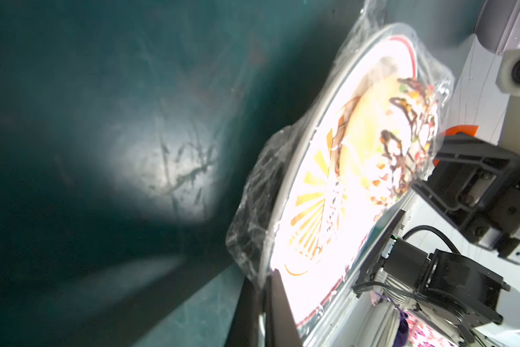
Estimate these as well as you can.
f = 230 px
Question: How far to the side of the end effector does the plastic wrap at pixel <334, 169> lie?
Answer: Estimate: 1.4 in to the right.

Question: wrist camera: gripper needs up or down to point at the plastic wrap at pixel <334, 169>?
Answer: Needs to go up.

Question: How far ahead of the fingertips, in the direction they point, is the plastic wrap at pixel <334, 169>?
Answer: Something like 1.4 in.

